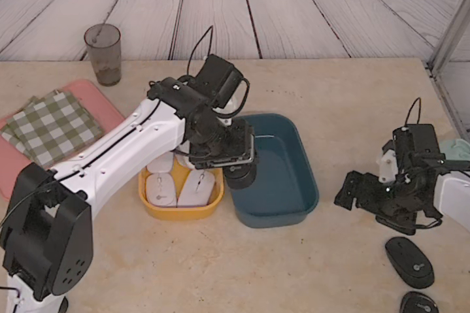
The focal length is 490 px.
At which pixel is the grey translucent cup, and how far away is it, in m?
(104, 40), 1.180 m
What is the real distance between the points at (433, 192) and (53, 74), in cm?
88.8
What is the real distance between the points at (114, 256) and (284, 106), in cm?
52.8
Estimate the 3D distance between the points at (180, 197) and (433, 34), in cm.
75.3
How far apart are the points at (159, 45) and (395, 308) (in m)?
0.755
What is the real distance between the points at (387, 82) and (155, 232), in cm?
69.0
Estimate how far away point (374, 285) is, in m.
0.879
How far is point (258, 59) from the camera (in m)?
1.265
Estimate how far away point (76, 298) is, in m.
0.873
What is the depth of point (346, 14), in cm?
117.3
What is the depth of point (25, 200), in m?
0.529
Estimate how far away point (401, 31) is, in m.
1.202
